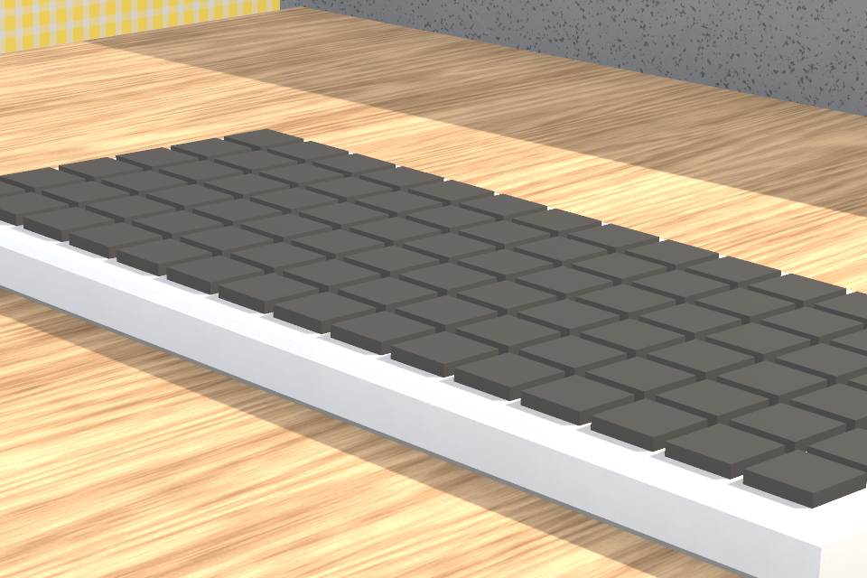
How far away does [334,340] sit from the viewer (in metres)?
0.532

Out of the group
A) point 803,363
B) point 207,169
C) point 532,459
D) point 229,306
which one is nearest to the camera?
point 532,459

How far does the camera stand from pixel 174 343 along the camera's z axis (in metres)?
0.559

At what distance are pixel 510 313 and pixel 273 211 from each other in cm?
9.7

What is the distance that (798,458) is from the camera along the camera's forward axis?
1.512 ft

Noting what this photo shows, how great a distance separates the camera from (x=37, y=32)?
185.6 cm

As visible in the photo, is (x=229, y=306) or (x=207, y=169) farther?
(x=207, y=169)

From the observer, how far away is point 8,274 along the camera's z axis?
60.3 cm

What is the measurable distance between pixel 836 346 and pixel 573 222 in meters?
0.107

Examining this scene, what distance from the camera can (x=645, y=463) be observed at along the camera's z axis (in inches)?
18.28

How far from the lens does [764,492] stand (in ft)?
1.482

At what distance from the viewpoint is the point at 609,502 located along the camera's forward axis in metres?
0.468

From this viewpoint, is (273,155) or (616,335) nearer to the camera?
(616,335)

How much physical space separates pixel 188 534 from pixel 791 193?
312mm

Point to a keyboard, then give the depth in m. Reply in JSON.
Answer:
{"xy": [480, 335], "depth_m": 0.528}

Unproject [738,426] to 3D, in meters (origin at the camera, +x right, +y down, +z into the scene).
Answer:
(0.059, 0.027, 0.479)

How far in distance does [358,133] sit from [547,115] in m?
0.070

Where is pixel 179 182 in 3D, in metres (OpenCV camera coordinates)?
(-0.067, -0.028, 0.648)
